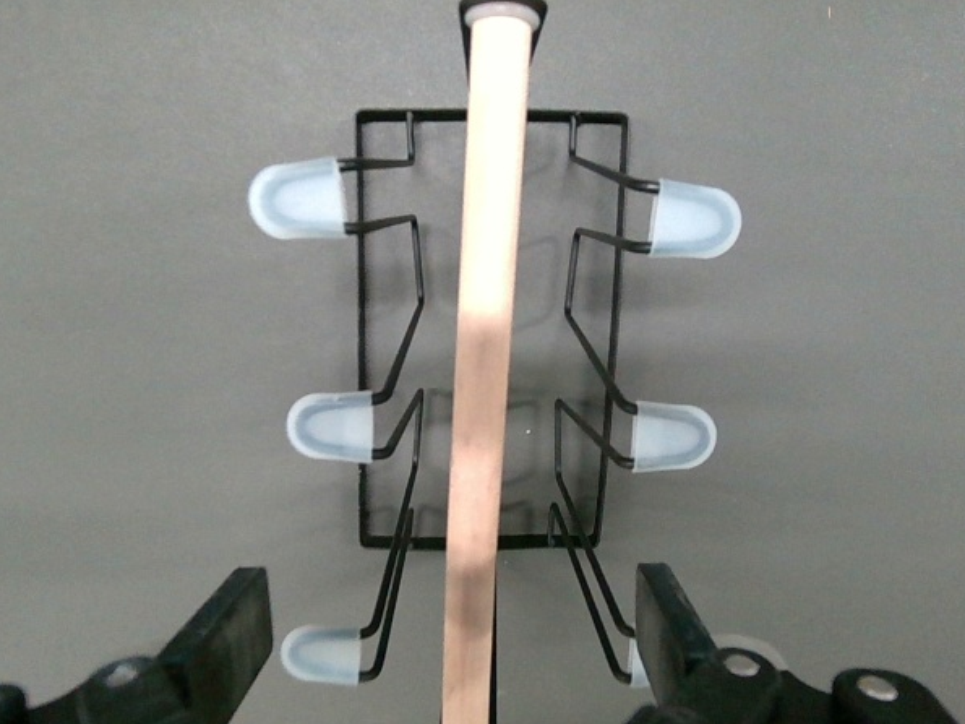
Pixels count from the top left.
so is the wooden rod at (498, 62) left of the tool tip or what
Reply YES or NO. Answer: NO
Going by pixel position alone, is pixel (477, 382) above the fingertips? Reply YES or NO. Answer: YES
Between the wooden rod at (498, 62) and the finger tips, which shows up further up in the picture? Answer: the wooden rod at (498, 62)
